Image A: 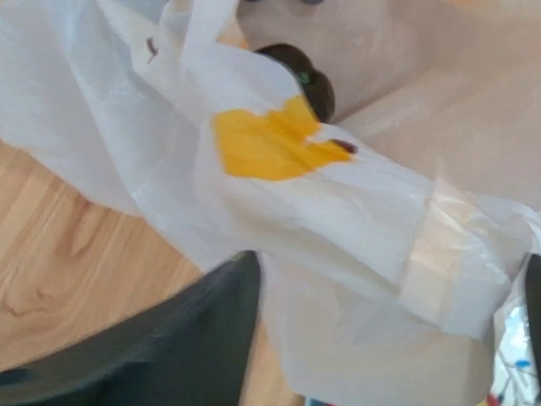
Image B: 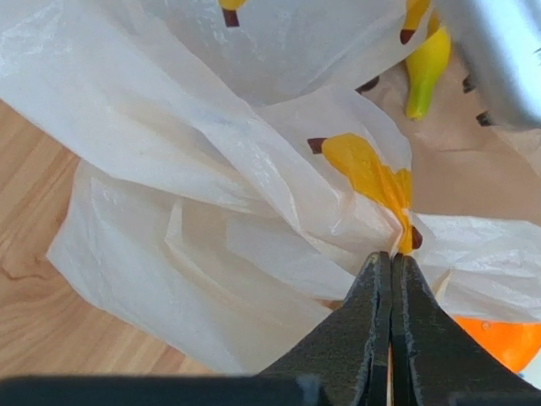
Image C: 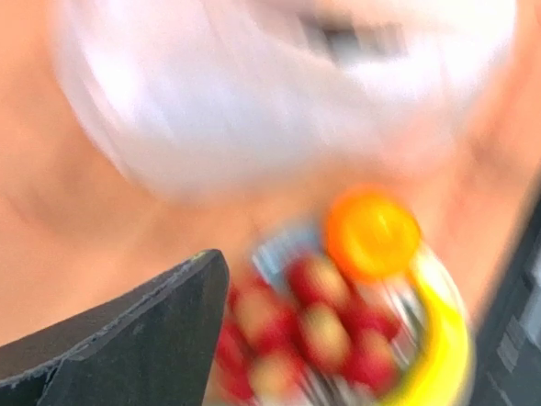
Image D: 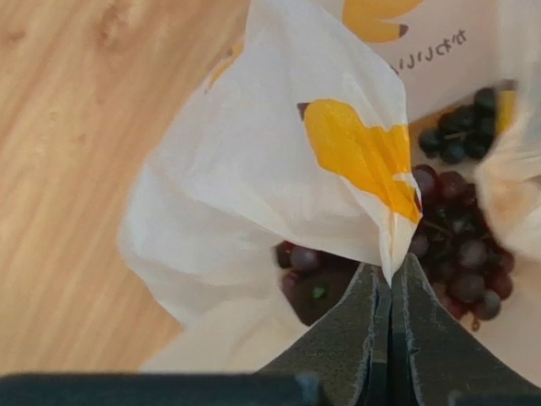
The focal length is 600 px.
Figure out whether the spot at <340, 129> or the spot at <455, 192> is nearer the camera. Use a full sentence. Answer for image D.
Depth-wise, of the spot at <455, 192> and the spot at <340, 129>, the nearer is the spot at <340, 129>.
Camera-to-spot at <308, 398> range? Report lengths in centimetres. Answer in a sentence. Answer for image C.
The distance from the camera to the spot at <308, 398> comes out to 43.8 centimetres.
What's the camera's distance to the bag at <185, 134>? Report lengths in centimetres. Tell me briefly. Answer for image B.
The camera depth at the bag at <185, 134> is 16.1 centimetres.
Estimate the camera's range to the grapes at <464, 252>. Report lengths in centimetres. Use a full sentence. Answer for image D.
In camera coordinates, the grapes at <464, 252> have a depth of 35.6 centimetres.
